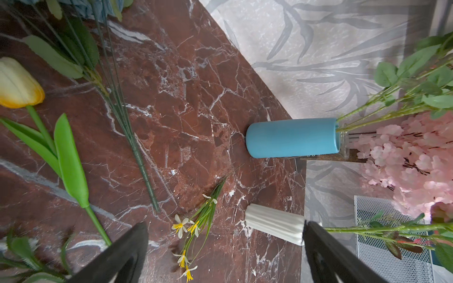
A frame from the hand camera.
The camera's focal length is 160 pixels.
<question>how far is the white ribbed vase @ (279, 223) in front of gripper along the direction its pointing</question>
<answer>Around 17.9 centimetres to go.</answer>
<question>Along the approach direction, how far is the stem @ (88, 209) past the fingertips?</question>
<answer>Looks like 8.0 centimetres.</answer>
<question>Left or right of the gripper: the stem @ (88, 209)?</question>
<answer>left</answer>
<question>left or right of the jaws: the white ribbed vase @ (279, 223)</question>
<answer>From what I can see, right.</answer>
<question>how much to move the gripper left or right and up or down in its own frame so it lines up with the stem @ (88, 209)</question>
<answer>The gripper should go 17.3 centimetres left and 7.6 centimetres down.</answer>
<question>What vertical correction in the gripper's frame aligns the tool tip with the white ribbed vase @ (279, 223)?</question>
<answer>Go 23.1 centimetres down.</answer>
